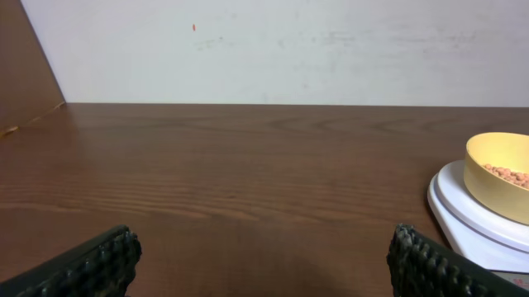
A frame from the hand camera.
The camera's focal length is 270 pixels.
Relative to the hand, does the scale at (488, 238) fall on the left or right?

right

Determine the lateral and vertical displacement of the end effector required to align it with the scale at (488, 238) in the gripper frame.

You'd move 218 millimetres right and 121 millimetres down.

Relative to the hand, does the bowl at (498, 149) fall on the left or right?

right

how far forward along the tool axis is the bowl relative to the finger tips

Around 212 millimetres to go.

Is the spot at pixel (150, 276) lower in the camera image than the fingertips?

Yes.

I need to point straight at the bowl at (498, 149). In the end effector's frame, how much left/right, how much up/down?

Move the gripper 276 millimetres right and 67 millimetres down.

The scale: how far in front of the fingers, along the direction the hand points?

That'd be 125 millimetres.

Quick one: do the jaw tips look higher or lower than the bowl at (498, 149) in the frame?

In the frame, the jaw tips appear lower than the bowl at (498, 149).

